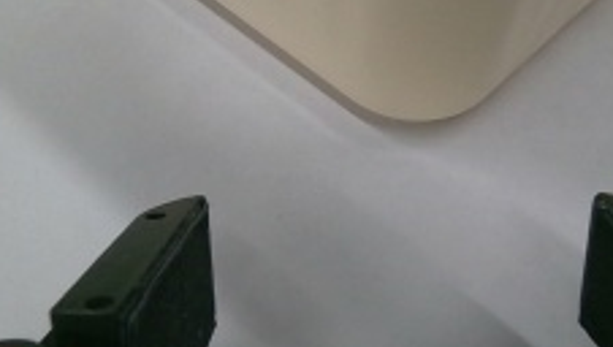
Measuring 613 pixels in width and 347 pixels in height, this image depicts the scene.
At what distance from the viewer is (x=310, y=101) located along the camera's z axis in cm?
15.5

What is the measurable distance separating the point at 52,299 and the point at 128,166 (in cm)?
3.5

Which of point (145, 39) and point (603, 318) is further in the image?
point (145, 39)

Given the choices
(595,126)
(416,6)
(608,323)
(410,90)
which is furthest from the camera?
(595,126)

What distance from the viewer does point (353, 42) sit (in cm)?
12.8

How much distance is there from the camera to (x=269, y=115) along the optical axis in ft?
0.498

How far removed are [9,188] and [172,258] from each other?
0.078 meters

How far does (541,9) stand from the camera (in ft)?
0.430

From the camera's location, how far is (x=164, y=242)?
0.078 metres

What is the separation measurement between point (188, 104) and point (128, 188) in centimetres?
2.8

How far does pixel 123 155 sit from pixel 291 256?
0.156 ft

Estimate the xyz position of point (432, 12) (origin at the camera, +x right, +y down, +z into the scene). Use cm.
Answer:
(2.4, -3.1, 11.1)

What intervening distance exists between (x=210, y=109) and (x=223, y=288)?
0.161 feet

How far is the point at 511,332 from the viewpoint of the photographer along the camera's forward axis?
0.121 m

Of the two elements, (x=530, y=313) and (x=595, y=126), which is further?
(x=595, y=126)

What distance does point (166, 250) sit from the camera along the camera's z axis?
7.7cm

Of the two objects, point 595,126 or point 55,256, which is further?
point 595,126

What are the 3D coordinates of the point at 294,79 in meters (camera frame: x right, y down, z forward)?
(-0.003, -0.025, 0.159)

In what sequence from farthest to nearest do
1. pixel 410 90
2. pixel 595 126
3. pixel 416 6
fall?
pixel 595 126 → pixel 410 90 → pixel 416 6

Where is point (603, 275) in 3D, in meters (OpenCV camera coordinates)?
(0.047, 0.016, 0.089)

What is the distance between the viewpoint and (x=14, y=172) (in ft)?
0.456

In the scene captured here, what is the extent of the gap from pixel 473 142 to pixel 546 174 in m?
0.020

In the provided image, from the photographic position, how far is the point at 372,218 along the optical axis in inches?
5.35
